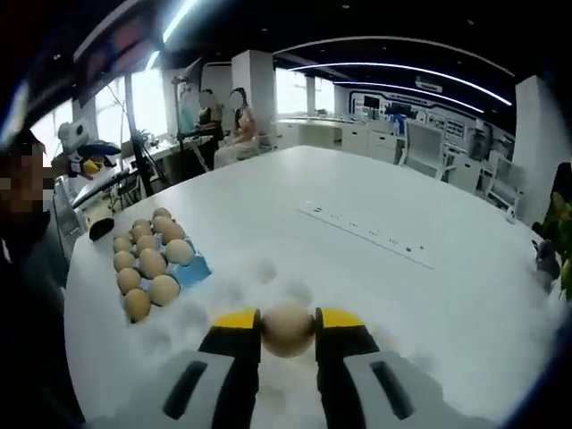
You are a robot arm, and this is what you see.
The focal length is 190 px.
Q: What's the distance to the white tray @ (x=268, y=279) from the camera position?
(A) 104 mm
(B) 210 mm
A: B
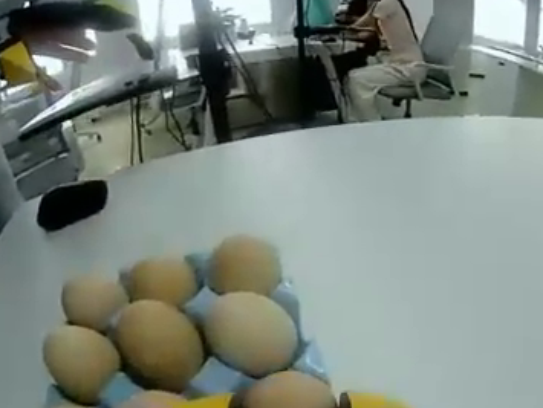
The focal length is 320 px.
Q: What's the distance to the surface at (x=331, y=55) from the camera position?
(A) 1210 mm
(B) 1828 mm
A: B
